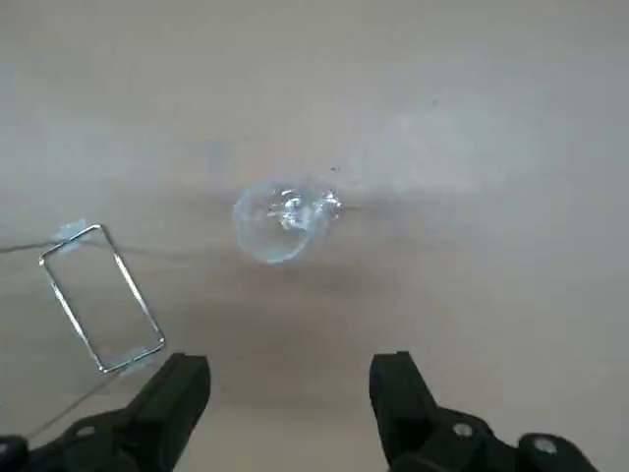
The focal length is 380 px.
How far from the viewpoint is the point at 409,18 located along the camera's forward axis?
434 mm

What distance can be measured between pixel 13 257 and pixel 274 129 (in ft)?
1.45

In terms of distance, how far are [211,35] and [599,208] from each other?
507mm

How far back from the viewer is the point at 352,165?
0.47 m

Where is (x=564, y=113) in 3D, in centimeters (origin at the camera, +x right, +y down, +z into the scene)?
(27.8, -14.3, 42.4)

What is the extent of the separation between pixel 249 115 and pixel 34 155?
320 mm

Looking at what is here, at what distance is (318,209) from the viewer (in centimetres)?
48.5

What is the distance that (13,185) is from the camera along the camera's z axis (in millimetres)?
544

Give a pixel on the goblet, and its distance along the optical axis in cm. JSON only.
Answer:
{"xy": [286, 219], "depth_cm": 49.3}

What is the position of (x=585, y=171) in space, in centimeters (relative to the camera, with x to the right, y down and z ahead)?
(30.6, -7.8, 43.1)

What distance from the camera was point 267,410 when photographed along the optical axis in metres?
0.54

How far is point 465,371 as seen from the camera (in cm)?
49.1

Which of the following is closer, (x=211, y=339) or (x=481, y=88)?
(x=481, y=88)

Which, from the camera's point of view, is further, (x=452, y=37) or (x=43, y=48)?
(x=43, y=48)

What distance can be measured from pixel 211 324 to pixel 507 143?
44.5 cm

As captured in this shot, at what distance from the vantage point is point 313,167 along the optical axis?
0.48 meters

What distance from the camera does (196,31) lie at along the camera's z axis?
18.55 inches

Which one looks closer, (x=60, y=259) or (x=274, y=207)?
(x=274, y=207)
